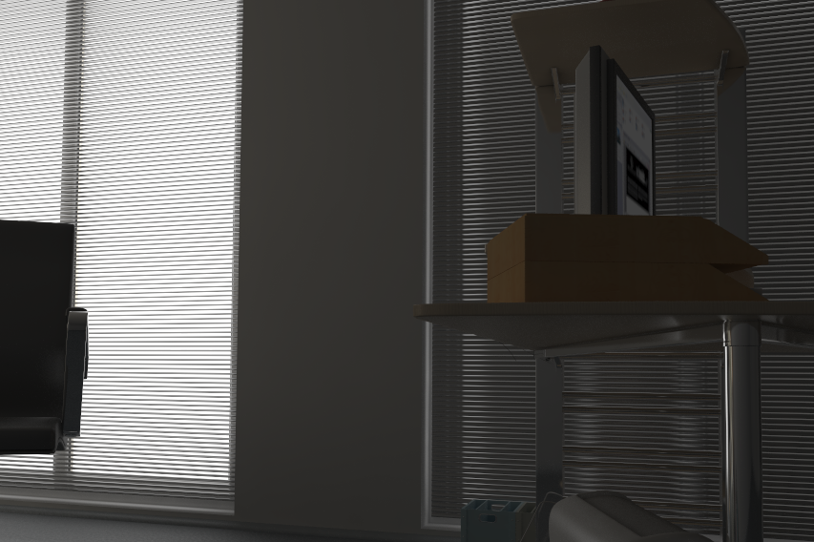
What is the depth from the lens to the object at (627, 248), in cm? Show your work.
Opposite edges: (487, 260), (765, 253)
Actual size across the line of sight ≈ 38.4 cm
Apparent size = √((765 - 487)² + (260 - 253)²) = 278 px
Focal length ≈ 850 px
Depth = focal length · actual size / apparent size = 850 · 38.4 / 278 = 117.4 cm
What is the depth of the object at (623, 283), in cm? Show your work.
Opposite edges: (487, 282), (751, 282)
Actual size across the line of sight ≈ 36.3 cm
Apparent size = 751 - 487 = 264 px
Depth = focal length · actual size / apparent size = 850 · 36.3 / 264 = 116.9 cm
